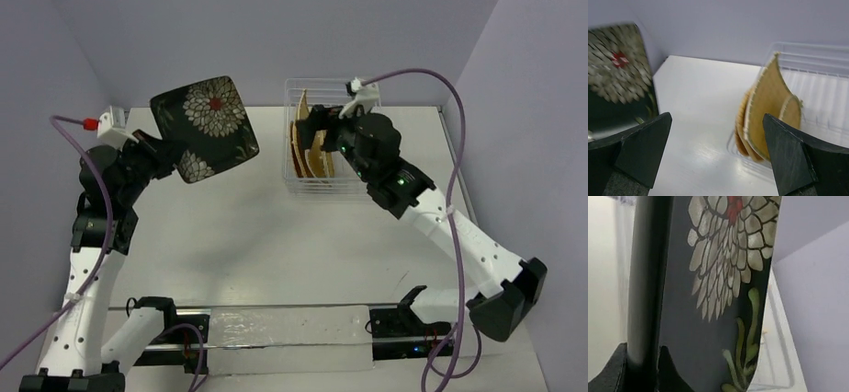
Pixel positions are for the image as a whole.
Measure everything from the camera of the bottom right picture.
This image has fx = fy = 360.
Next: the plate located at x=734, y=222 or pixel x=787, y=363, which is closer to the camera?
the plate located at x=734, y=222
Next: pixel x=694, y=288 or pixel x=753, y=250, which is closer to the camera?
pixel x=694, y=288
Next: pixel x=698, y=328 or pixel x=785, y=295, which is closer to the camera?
pixel x=698, y=328
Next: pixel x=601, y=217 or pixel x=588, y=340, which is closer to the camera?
pixel x=588, y=340
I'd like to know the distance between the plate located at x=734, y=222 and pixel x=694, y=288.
0.063m
